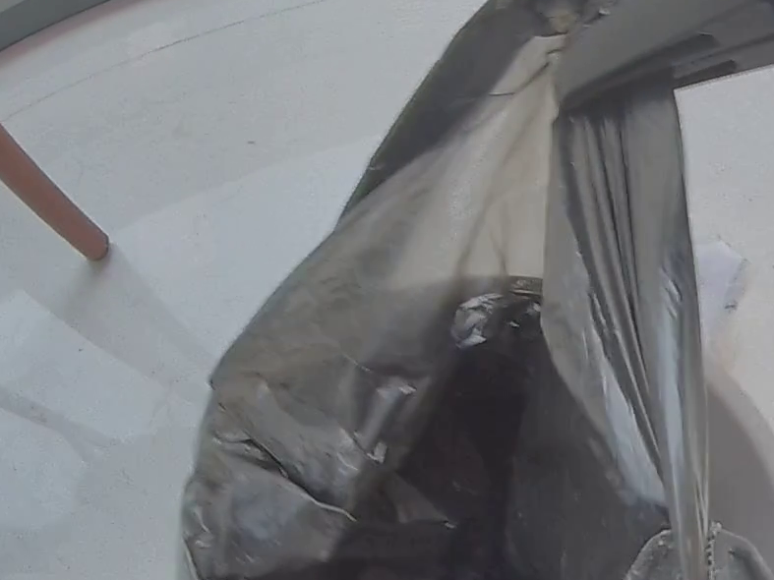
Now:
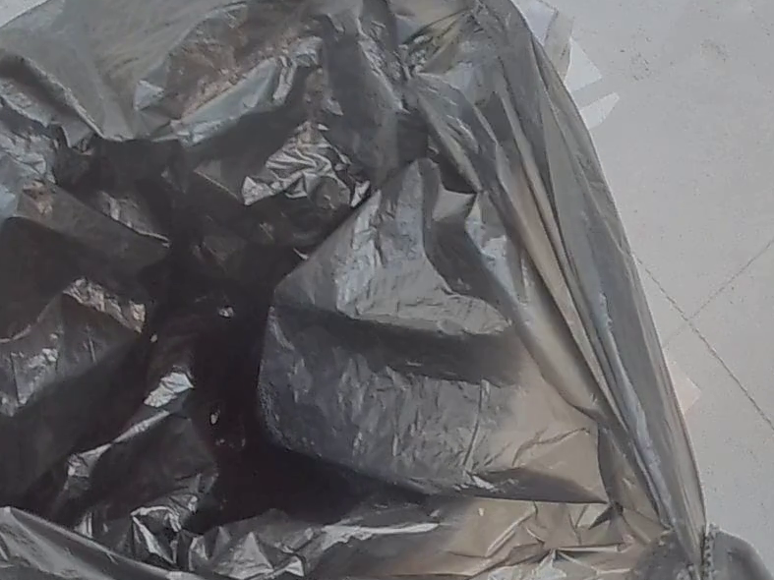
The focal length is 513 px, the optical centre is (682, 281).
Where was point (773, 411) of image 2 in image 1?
out of view
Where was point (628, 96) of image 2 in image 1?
out of view
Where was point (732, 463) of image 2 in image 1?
out of view
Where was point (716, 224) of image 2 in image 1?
out of view
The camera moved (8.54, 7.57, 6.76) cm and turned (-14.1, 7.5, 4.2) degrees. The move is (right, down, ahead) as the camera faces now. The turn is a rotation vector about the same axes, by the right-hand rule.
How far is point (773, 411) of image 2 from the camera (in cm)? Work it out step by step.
Same point in image 1: out of view, so can't triangulate
Depth ≈ 48.2 cm
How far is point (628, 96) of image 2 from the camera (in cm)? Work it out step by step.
Same point in image 1: out of view, so can't triangulate
Depth ≈ 50.9 cm
